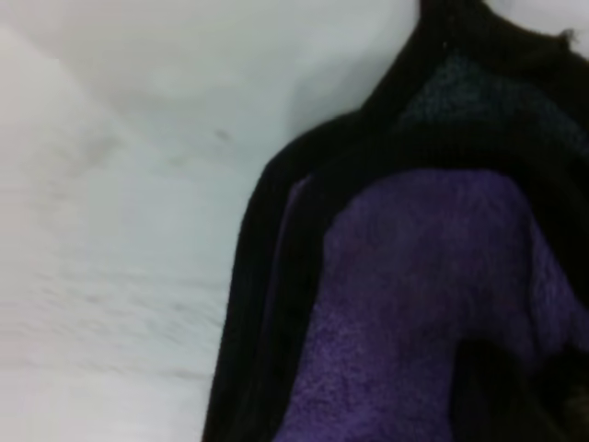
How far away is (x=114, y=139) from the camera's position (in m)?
0.128

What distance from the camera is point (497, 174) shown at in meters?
0.115

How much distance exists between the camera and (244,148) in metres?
0.126

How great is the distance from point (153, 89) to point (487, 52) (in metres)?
0.071

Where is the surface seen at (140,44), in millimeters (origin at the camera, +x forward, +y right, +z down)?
(126, -33, -40)

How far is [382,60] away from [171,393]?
0.294 feet

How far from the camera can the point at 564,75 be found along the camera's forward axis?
11.2cm

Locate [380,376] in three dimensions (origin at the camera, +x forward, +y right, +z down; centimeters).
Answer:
(11.9, 1.9, 3.2)

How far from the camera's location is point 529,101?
0.113 meters

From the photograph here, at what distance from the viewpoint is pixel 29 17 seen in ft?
0.416

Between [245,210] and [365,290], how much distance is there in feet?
0.107

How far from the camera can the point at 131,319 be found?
131 millimetres

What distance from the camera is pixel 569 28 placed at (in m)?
0.118

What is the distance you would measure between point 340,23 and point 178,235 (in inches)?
2.34

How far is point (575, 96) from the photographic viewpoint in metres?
0.112

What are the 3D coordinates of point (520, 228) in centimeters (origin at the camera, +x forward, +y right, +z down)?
(11.6, 4.7, 0.1)

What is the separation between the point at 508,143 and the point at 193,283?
0.074 m

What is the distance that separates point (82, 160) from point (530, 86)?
0.322 ft
